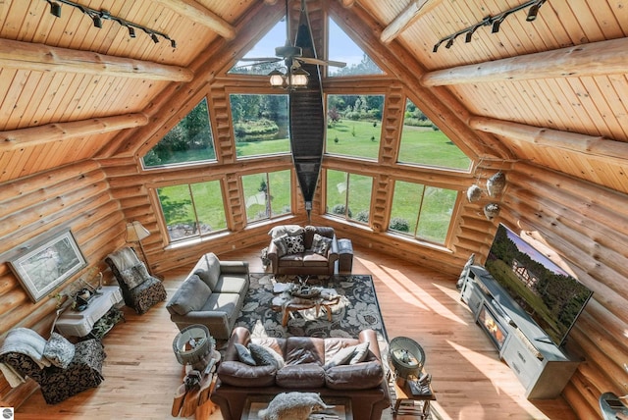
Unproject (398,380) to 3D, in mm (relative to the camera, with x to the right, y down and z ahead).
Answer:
(1139, 2285, 3637)

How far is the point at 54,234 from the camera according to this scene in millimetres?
4551

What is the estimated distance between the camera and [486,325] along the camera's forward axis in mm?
5008

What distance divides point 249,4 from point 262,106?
2124mm

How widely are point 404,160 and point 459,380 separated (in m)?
4.68

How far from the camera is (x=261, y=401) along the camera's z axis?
126 inches

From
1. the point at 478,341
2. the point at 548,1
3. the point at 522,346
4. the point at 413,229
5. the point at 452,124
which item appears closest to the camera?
the point at 548,1

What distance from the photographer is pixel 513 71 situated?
10.7ft

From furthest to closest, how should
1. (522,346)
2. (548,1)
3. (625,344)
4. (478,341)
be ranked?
(478,341), (522,346), (625,344), (548,1)

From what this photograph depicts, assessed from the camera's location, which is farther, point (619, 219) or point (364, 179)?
point (364, 179)

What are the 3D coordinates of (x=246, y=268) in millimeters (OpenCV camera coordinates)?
(-1434, 1246, 5781)

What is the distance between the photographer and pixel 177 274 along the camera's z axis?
6797mm

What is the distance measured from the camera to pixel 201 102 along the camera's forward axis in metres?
6.33

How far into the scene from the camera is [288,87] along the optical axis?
11.8 ft

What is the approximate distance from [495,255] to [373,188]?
3177 millimetres

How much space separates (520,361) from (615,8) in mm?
4436

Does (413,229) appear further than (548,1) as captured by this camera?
Yes

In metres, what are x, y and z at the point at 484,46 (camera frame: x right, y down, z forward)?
(2.39, -2.30, 3.81)

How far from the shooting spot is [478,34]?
3.68m

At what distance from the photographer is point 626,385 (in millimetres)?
3145

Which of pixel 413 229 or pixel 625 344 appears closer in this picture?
pixel 625 344

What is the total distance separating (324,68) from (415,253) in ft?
17.5

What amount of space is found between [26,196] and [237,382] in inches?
174
